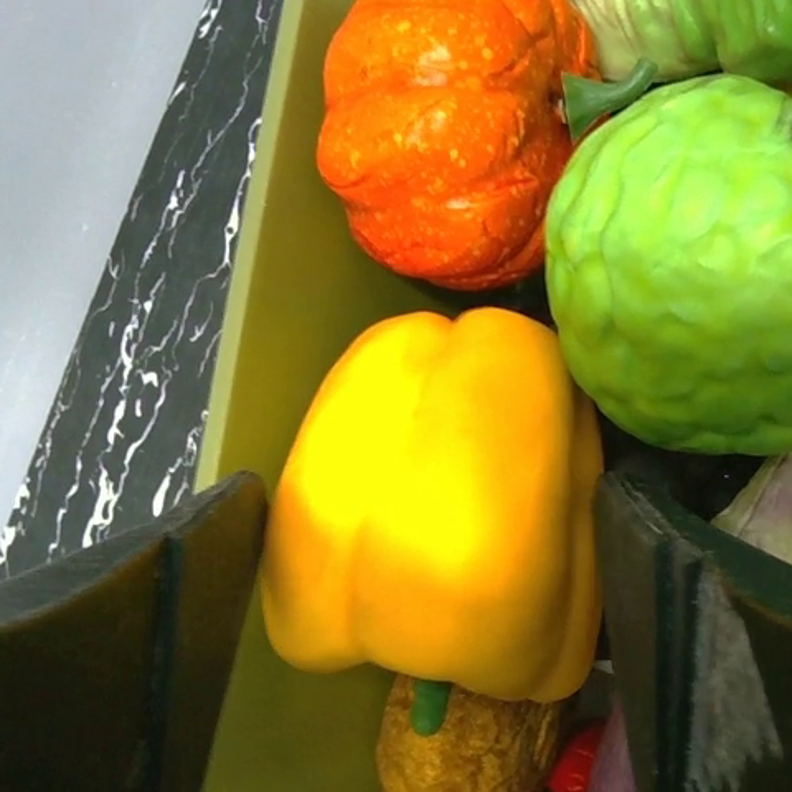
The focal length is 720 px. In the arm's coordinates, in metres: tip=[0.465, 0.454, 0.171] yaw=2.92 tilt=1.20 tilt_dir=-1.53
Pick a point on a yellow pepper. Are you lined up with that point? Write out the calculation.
Yellow pepper: pixel (429, 581)
Spot straight below the gripper: (428, 485)
Offset right in the picture ≈ 0.014 m
Offset up in the picture ≈ -0.019 m
Picture right, in the arm's axes = (cos(yaw), sin(yaw)) = (cos(2.92), sin(2.92)) = (-0.976, 0.220)
Picture up, in the arm's axes = (-sin(yaw), cos(yaw)) = (-0.220, -0.976)
Move = offset right * picture right + offset up * picture up = 0.014 * (-0.976, 0.220) + (-0.019) * (-0.220, -0.976) = (-0.009, 0.022) m
Goal = tip + move = (0.465, 0.454) + (-0.009, 0.022) = (0.456, 0.476) m
Distance to move = sqrt((-0.009)^2 + 0.022^2) = 0.024 m
Lined up (within 0.02 m)? 0.024 >= 0.02, so no
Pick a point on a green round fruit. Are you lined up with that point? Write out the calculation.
Green round fruit: pixel (771, 223)
Spot straight below the gripper: (428, 485)
Offset right in the picture ≈ 0.074 m
Offset up in the picture ≈ 0.031 m
Picture right, in the arm's axes = (cos(yaw), sin(yaw)) = (cos(2.92), sin(2.92)) = (-0.976, 0.220)
Picture up, in the arm's axes = (-sin(yaw), cos(yaw)) = (-0.220, -0.976)
Move = offset right * picture right + offset up * picture up = 0.074 * (-0.976, 0.220) + 0.031 * (-0.220, -0.976) = (-0.079, -0.014) m
Goal = tip + move = (0.465, 0.454) + (-0.079, -0.014) = (0.386, 0.440) m
Distance to move = sqrt((-0.079)^2 + (-0.014)^2) = 0.080 m
Lined up (within 0.02 m)? 0.080 >= 0.02, so no
